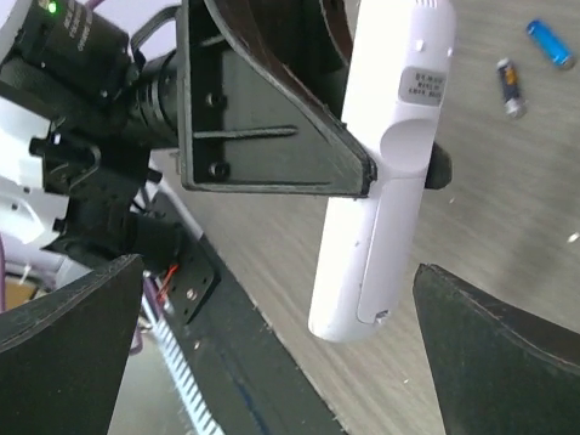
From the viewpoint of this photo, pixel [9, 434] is 7.9 centimeters away.
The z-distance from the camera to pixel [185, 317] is 49.3 centimeters.
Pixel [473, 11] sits 35.4 centimeters from the camera.
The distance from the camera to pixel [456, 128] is 33.6 centimeters.
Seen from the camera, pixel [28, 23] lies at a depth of 21.9 centimeters.
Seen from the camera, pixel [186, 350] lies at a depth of 48.1 centimeters.
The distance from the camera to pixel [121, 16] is 67.0 centimeters.
